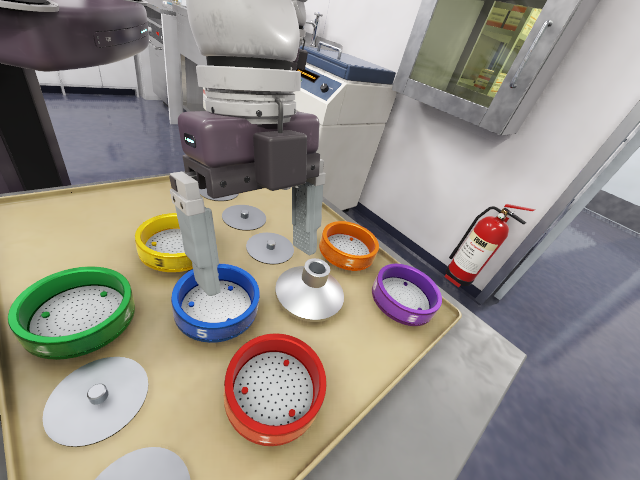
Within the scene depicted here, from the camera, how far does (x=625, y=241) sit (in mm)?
2960

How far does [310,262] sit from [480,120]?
4.144 ft

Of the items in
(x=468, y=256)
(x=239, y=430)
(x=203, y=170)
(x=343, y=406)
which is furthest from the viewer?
(x=468, y=256)

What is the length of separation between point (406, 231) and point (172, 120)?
2.28 m

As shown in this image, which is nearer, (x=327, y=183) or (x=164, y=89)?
(x=327, y=183)

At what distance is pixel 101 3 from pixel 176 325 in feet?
1.99

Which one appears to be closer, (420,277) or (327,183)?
(420,277)

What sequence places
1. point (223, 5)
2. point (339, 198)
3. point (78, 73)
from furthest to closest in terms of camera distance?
1. point (78, 73)
2. point (339, 198)
3. point (223, 5)

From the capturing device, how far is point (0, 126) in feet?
1.95

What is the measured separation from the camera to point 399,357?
34.4 cm

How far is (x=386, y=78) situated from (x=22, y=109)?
1521 mm

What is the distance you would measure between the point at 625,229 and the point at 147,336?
4595 mm

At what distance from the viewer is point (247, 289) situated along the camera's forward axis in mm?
355

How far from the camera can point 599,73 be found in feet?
3.66

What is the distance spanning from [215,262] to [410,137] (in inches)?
68.94

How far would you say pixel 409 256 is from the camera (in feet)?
6.27

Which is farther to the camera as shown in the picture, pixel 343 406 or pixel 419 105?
pixel 419 105

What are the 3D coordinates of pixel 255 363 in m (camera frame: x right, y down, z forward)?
(-0.064, 0.122, 0.290)

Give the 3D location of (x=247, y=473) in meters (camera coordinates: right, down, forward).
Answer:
(-0.057, 0.182, 0.230)

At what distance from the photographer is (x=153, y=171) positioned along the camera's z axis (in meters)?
2.01

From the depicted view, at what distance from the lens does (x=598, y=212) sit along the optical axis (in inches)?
132.86

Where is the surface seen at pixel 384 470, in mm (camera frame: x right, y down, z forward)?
(56, 200, 256)

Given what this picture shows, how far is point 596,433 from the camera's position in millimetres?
1225
